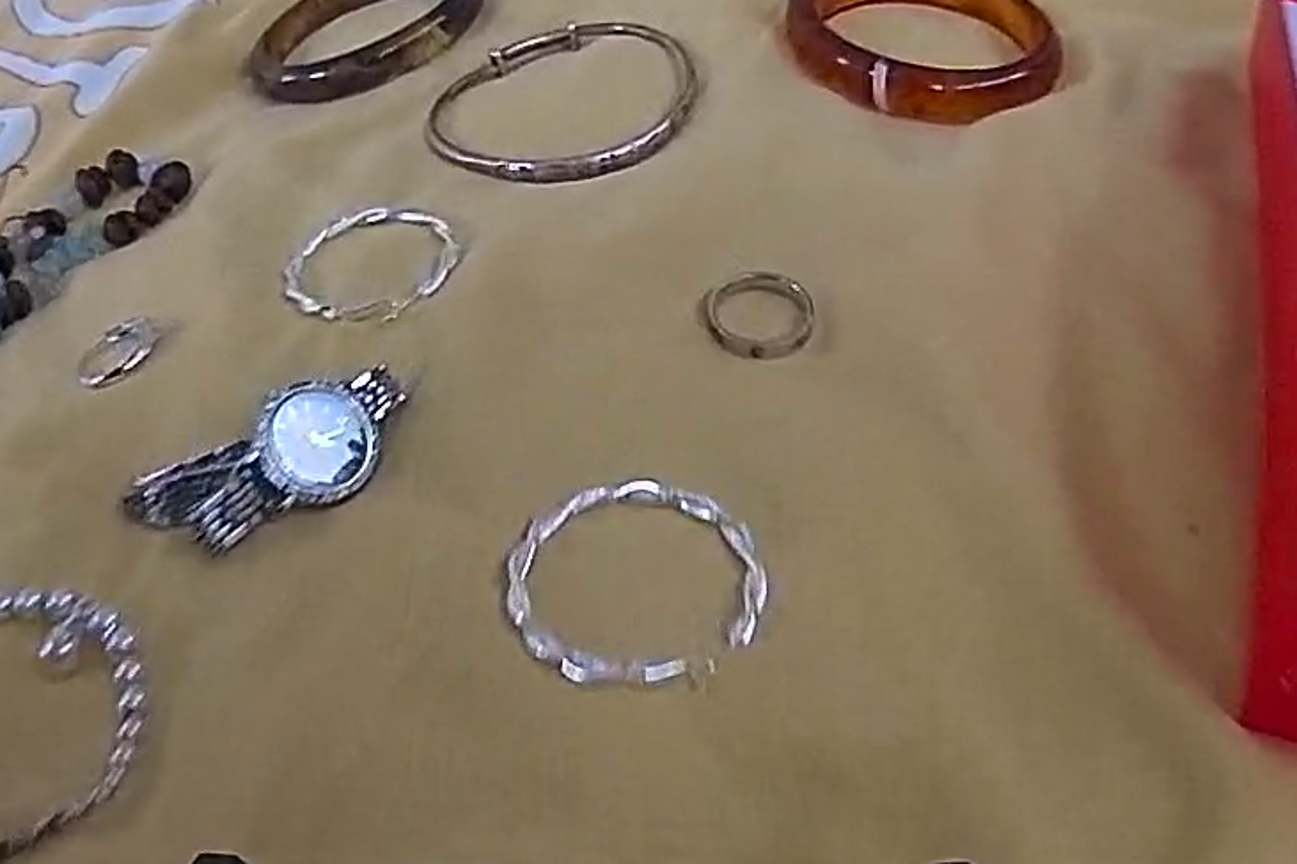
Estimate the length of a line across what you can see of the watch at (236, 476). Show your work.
Actual size ~ 5.4 cm
Edges: (135, 519), (400, 407)
Size in pixels = sqrt((400 - 135)**2 + (519 - 407)**2) = 288 px
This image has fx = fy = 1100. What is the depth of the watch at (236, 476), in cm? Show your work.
Depth = focal length * actual size / size in pixels = 1100 * 5.4 / 288 = 20.6 cm
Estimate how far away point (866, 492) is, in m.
0.17
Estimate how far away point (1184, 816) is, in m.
0.14
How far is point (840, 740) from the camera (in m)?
0.15
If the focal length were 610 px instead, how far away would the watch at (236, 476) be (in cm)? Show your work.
Depth = focal length * actual size / size in pixels = 610 * 5.4 / 288 = 11.4 cm
